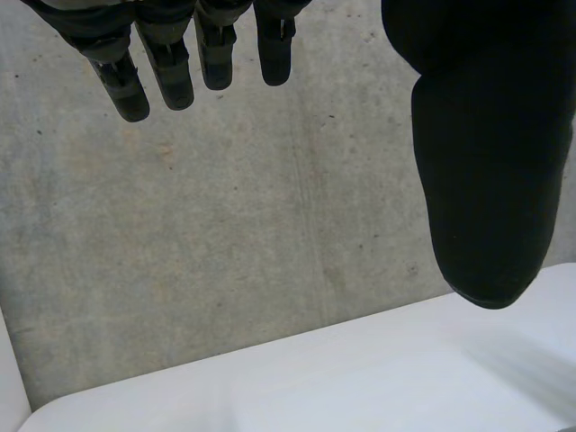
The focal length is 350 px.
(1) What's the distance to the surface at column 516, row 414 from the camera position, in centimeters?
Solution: About 42.2 cm from the camera.
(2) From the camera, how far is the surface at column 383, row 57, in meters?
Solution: Approximately 0.713 m.
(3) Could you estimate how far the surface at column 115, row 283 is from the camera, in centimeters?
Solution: 64.7 cm, roughly.
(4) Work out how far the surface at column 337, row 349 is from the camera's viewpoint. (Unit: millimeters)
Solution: 652 mm.
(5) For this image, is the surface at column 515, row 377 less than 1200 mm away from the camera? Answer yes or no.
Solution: Yes.
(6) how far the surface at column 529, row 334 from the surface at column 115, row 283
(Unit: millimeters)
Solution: About 720 mm.
